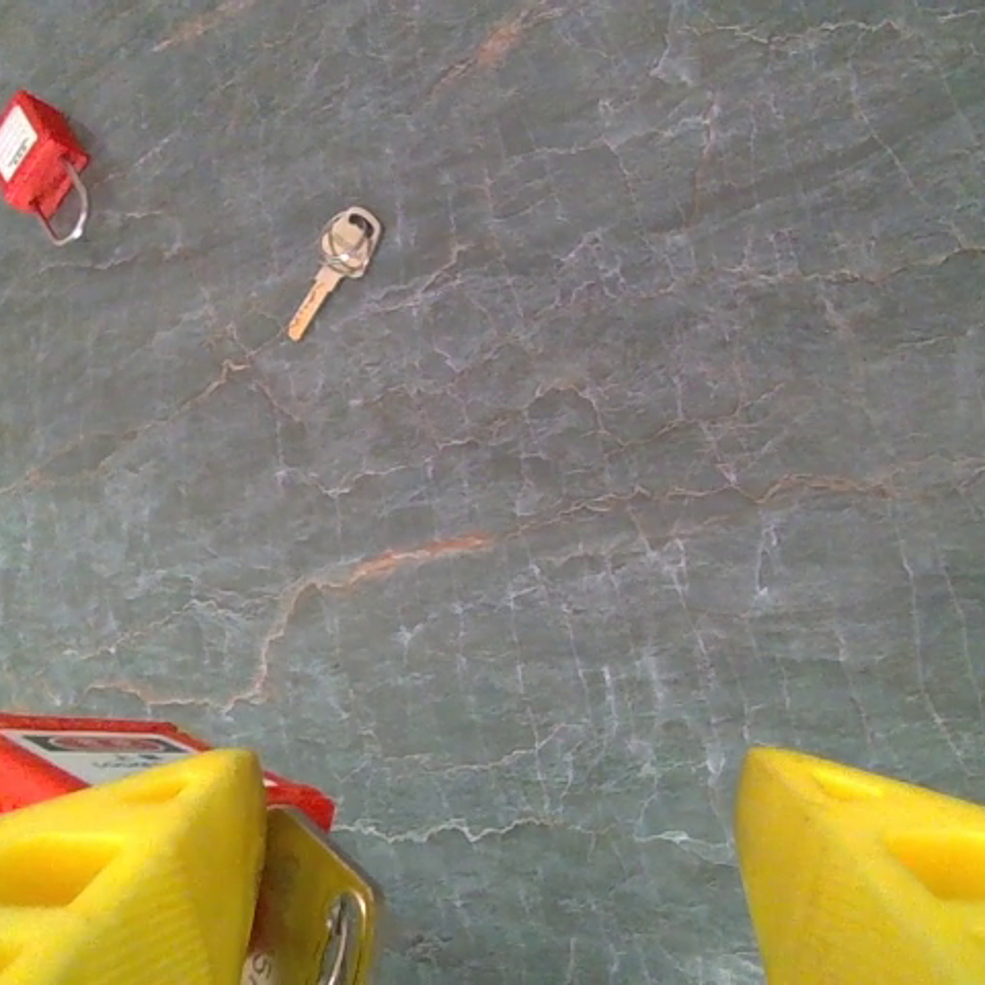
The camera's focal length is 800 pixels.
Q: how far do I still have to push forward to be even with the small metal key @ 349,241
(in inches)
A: Around 8.8 inches to go.
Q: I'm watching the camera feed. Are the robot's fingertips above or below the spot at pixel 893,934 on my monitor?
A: In the shot, the robot's fingertips are above the spot at pixel 893,934.
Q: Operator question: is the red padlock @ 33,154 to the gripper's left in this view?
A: yes
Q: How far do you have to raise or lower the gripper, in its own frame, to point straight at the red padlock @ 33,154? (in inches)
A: The up/down offset of the red padlock @ 33,154 from the tool axis, in the tool frame, is 2.0 inches up.
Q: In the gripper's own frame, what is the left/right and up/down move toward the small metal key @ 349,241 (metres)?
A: Shift 0.052 metres to the left and 0.026 metres up.
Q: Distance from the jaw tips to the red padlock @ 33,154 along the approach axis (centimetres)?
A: About 32.0 centimetres.
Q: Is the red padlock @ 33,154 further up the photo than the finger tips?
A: Yes.
